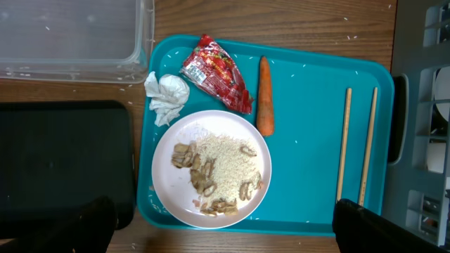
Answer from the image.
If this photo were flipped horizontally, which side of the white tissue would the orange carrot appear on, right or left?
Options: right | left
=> left
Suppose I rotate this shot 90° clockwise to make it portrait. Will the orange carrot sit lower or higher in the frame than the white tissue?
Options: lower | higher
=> lower
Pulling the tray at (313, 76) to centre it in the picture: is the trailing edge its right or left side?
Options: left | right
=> right
